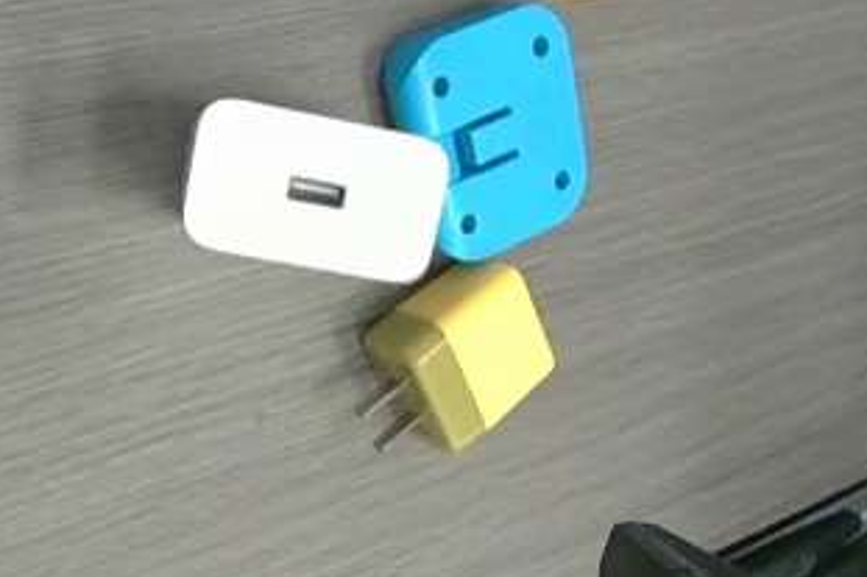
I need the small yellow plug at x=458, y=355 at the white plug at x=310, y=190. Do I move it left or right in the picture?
Left.
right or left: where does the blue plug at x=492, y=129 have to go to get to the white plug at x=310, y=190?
Left.
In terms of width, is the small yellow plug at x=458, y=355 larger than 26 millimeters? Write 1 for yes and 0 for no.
1
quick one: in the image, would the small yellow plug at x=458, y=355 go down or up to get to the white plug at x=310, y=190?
Up.
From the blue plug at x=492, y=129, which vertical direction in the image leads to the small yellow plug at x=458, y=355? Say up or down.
Down.
